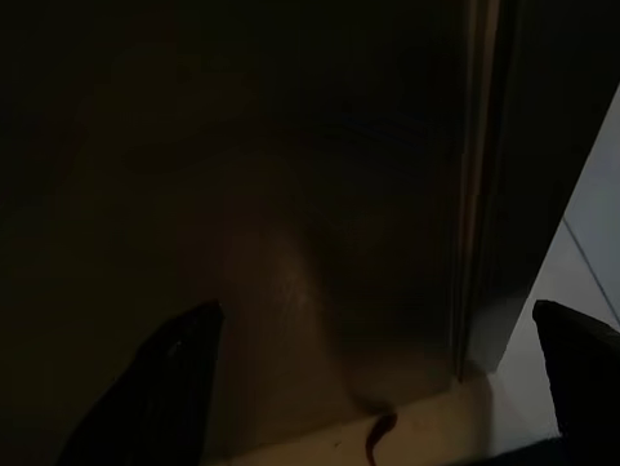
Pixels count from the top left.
- How far off is the point at (504,408) from whoever took this picture?
A: 543mm
B: 1007mm
C: 292mm
D: 158mm
- A
- How far off is the point at (415,422) from whoever took this picture?
A: 313mm
B: 568mm
- B
- How far off is the point at (378,445) from whoever took this picture?
A: 577mm
B: 282mm
- A
